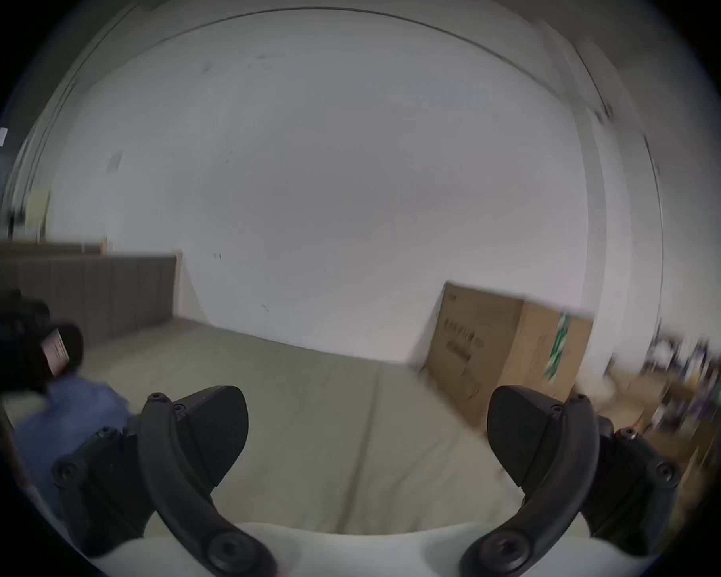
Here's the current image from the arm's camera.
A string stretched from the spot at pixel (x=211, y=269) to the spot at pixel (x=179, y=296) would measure 29cm.
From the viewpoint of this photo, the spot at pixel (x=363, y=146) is 106cm away.
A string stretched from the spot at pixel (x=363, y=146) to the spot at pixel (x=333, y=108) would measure 32cm.
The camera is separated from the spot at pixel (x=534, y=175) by 113cm.
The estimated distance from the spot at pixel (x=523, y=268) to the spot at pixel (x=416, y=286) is 76cm.
